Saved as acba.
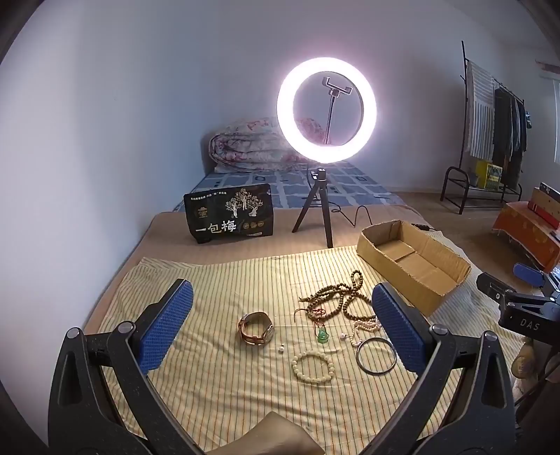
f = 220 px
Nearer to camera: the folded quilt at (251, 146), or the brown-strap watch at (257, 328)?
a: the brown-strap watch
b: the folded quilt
a

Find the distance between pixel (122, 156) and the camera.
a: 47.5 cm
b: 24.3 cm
a

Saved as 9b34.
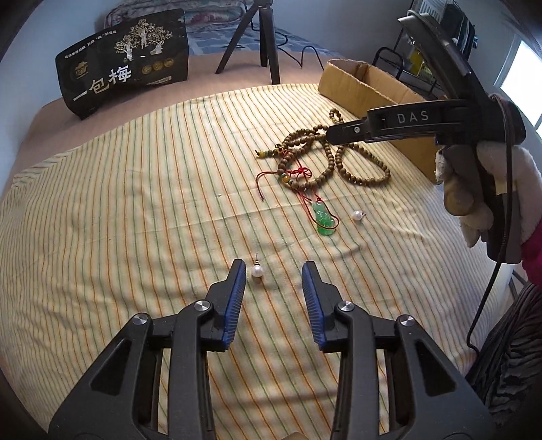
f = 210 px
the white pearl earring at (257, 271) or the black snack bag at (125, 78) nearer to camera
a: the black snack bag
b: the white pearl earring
b

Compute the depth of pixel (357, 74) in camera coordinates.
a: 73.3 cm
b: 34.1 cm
b

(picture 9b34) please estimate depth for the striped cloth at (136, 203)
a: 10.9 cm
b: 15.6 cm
b

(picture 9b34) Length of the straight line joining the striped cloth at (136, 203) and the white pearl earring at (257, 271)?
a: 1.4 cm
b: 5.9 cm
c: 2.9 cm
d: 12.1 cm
d

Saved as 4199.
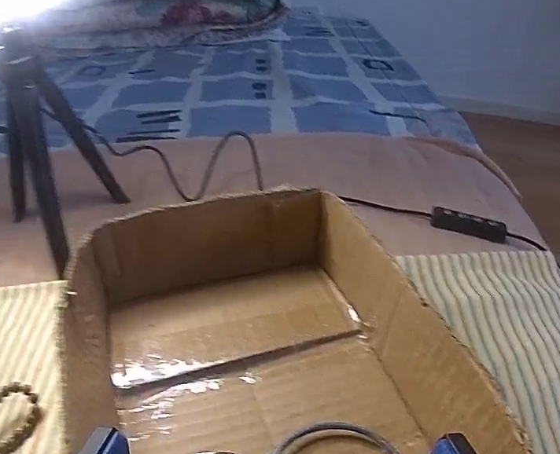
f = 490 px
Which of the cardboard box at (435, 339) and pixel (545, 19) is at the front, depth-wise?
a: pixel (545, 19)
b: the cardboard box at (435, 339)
b

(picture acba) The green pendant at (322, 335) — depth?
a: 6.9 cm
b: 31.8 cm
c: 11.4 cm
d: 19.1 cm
b

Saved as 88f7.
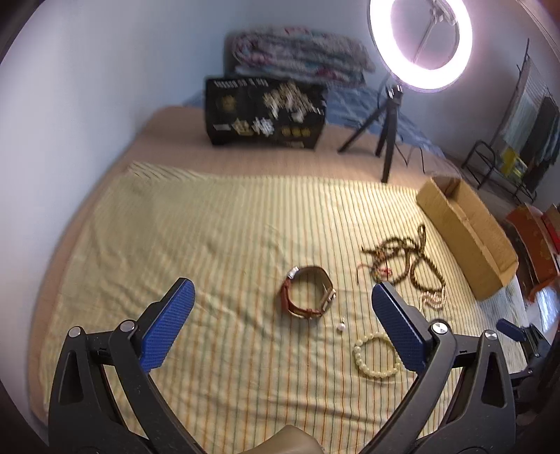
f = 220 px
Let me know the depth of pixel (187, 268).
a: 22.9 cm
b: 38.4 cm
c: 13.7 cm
a

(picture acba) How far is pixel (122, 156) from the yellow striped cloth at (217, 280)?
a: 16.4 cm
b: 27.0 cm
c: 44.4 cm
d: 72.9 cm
c

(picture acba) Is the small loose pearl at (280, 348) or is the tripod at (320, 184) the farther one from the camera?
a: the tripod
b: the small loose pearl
a

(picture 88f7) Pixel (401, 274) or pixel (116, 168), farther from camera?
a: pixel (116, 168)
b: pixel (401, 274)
a

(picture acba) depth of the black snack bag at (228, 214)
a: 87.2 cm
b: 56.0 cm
b

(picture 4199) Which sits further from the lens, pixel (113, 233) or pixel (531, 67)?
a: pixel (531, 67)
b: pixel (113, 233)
a

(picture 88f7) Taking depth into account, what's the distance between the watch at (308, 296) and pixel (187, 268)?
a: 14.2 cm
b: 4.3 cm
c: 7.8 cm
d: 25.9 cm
a

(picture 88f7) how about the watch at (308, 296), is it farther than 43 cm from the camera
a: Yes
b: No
b

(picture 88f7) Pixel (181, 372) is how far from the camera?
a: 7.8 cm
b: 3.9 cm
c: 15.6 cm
c

